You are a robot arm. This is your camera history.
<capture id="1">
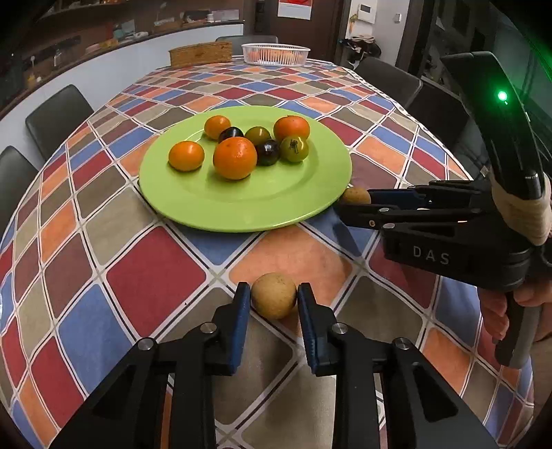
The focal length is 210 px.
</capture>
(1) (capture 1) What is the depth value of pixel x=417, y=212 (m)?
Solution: About 0.100 m from the camera.
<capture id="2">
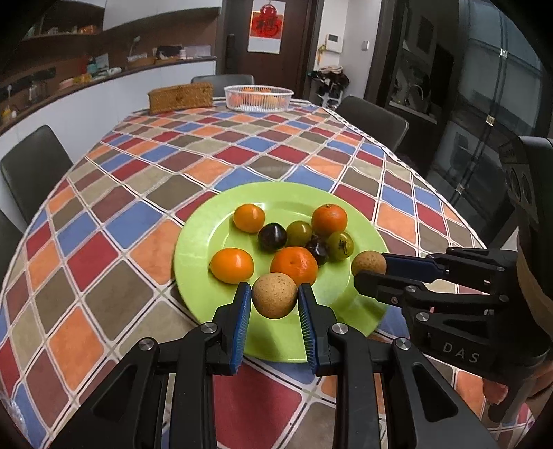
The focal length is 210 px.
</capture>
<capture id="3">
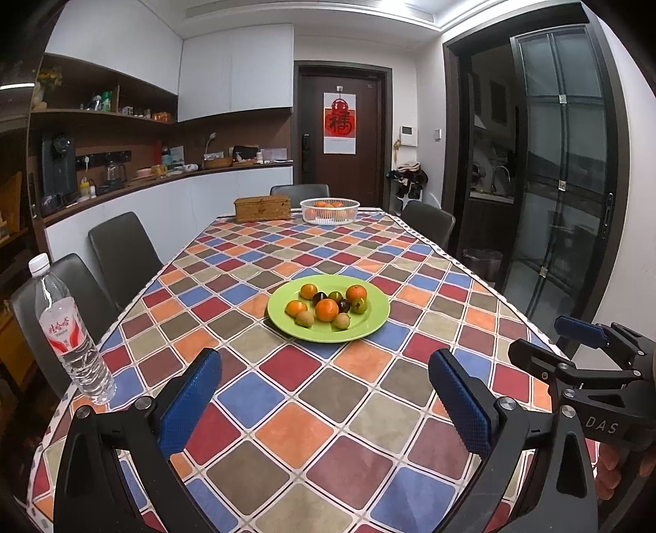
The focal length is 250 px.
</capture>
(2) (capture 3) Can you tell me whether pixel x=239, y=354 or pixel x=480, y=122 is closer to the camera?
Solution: The nearer one is pixel x=239, y=354.
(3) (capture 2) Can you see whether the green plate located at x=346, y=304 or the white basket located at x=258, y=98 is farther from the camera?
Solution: Looks like the white basket.
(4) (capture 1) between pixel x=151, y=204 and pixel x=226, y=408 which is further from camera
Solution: Pixel x=151, y=204, I'd say.
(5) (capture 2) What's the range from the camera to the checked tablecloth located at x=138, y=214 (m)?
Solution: Roughly 0.241 m from the viewpoint.
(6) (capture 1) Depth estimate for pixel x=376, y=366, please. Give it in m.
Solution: 0.065 m from the camera.
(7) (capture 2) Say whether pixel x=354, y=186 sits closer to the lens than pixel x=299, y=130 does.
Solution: Yep.
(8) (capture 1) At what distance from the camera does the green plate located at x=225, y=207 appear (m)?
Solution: 0.159 m from the camera.
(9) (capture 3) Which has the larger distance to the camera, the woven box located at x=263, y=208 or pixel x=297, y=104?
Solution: Pixel x=297, y=104.
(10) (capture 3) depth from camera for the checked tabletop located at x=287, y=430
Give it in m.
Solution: Estimated at 0.247 m.
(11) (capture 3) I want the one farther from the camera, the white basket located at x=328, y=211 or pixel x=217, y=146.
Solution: Pixel x=217, y=146, it's more distant.
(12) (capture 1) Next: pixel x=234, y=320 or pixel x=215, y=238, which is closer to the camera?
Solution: That would be pixel x=234, y=320.
